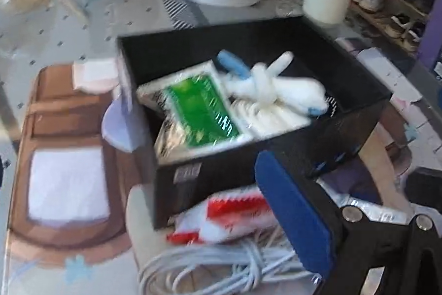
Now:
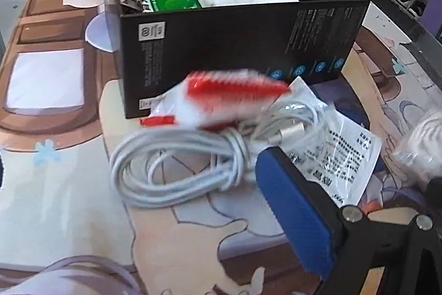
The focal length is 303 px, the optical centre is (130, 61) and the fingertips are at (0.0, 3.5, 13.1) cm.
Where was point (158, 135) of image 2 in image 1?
[182, 252]
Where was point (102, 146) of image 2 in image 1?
[133, 261]
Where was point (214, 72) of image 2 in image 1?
[233, 191]
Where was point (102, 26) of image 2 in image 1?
[119, 119]
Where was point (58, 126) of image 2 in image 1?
[87, 239]
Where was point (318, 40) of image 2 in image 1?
[341, 138]
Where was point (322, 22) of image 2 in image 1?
[346, 125]
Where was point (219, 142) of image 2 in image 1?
[237, 253]
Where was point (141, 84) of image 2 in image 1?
[170, 207]
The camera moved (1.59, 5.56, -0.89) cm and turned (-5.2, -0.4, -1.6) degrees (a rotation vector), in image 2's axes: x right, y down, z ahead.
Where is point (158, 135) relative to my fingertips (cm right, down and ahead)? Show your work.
Match in image 1: (182, 252)
Lens distortion: too large to triangulate
Depth by eye: about 14.3 cm
Right of the camera = (x - centre x) * depth / focal length = (158 - 130) * 14.3 / 303 = 1.3 cm
Down from the camera = (y - centre y) * depth / focal length = (135 - 61) * 14.3 / 303 = 3.5 cm
Offset = (right, down, depth) - fingertips = (1.3, 3.5, 14.3) - (0.0, 3.5, 13.1) = (1.3, 0.0, 1.2) cm
If I closed now, would that point be between the fingertips? maybe
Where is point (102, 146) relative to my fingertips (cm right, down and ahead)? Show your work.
Match in image 1: (133, 261)
Lens distortion: too large to triangulate
Depth by eye: about 17.2 cm
Right of the camera: about -1.6 cm
Down from the camera: about 5.0 cm
Offset = (right, down, depth) - fingertips = (-1.6, 5.0, 17.2) - (0.0, 3.5, 13.1) = (-1.6, 1.5, 4.1) cm
If I closed now, would that point be between the fingertips? no
